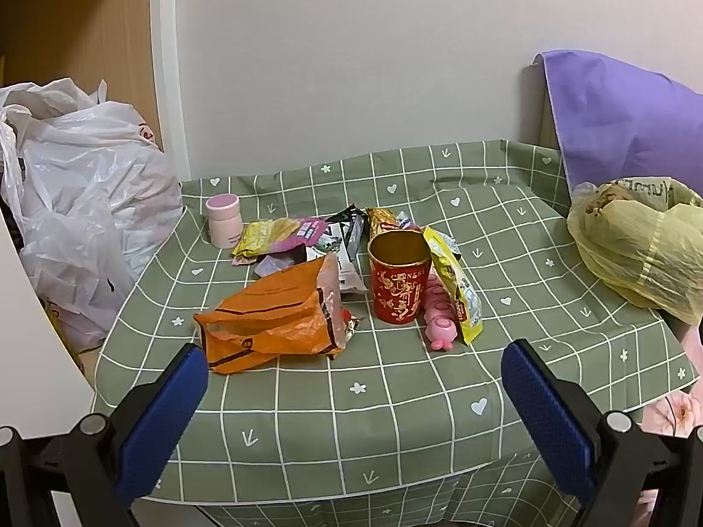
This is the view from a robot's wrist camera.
Which of the pink jar or the pink caterpillar toy has the larger y coordinate if y increases downward in the image?
A: the pink caterpillar toy B: the pink jar
A: the pink caterpillar toy
Scanning the photo from the right edge inward, does the yellow wrapper show up earlier than the pink jar?
A: no B: yes
B: yes
Considering only the yellow wrapper and the pink jar, is the pink jar in the foreground or the background?
A: the background B: the foreground
A: the background
Shove the pink jar away from the yellow wrapper: does it go left or right in this picture?
A: right B: left
B: left
Suppose the image is mirrored across its horizontal midline. Is the yellow trash bag at [651, 248] then right or left of centre?
A: right B: left
A: right
